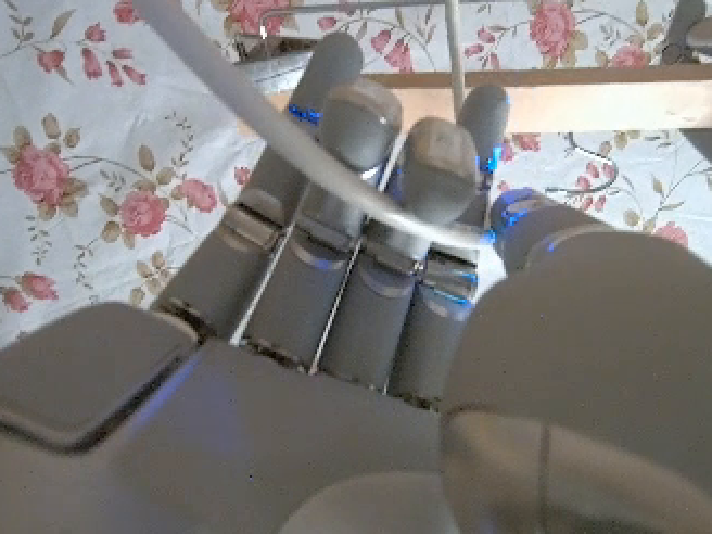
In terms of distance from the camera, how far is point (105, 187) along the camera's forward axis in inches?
21.38

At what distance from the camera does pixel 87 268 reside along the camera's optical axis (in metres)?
0.562

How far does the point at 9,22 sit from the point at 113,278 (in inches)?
10.21

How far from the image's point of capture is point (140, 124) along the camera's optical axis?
1.746 feet

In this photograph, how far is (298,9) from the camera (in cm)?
52.3

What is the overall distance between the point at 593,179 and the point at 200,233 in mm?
492

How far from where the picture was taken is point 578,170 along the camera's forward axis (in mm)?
607

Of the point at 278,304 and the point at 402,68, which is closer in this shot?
the point at 278,304

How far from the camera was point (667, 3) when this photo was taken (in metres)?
0.573

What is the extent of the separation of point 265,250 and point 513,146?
0.541m

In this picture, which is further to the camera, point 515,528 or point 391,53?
point 391,53

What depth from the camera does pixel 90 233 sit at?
553 mm

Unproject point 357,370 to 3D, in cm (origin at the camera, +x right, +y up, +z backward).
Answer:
(0.0, -2.1, -10.6)

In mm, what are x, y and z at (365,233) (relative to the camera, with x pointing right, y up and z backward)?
(2, 7, -116)

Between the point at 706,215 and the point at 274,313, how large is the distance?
73.5 centimetres

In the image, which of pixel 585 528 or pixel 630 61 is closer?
pixel 585 528

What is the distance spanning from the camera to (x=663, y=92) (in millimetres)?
239
